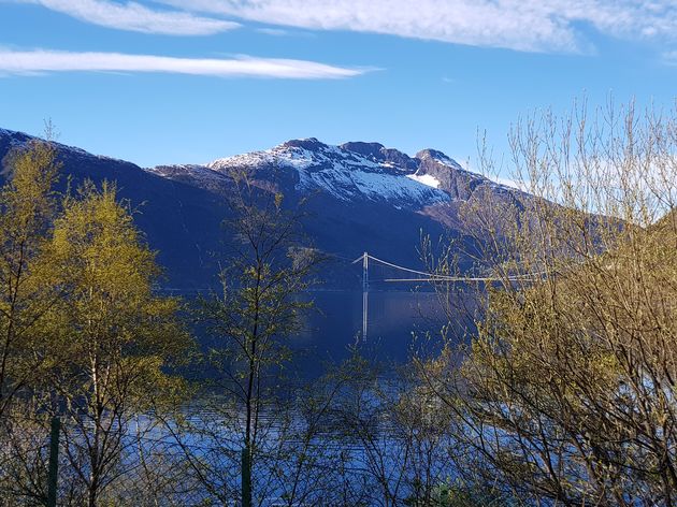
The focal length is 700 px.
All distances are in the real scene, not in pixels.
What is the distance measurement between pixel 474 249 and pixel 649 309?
7.79 feet

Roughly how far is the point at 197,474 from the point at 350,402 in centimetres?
514

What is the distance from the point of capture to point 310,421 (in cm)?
990

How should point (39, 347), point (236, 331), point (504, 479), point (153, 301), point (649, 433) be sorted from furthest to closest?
1. point (153, 301)
2. point (39, 347)
3. point (236, 331)
4. point (504, 479)
5. point (649, 433)

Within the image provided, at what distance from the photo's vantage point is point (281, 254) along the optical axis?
11594 mm

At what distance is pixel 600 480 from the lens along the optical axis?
6.03 m

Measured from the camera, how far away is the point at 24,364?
463 inches

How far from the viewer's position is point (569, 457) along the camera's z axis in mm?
6465

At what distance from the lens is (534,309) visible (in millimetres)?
5992

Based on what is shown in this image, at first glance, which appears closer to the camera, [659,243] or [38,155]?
[659,243]

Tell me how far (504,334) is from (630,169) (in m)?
1.90

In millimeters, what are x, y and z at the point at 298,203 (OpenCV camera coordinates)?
(-671, -832, 11609)

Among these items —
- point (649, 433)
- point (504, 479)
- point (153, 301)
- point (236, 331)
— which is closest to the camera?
point (649, 433)

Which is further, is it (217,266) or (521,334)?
(217,266)

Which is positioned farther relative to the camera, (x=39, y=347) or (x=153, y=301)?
(x=153, y=301)

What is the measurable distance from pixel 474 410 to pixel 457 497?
1933 mm

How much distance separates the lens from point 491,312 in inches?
271

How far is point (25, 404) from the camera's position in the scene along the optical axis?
13.9 metres

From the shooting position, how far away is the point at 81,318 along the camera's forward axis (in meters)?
13.1

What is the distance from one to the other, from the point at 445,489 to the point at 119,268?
8.70 meters

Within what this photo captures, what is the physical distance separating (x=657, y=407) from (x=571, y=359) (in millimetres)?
792

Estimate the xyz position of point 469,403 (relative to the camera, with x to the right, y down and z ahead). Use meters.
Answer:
(1.33, 1.53, 7.12)

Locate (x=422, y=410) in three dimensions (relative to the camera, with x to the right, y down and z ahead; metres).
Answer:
(1.45, 2.71, 12.01)
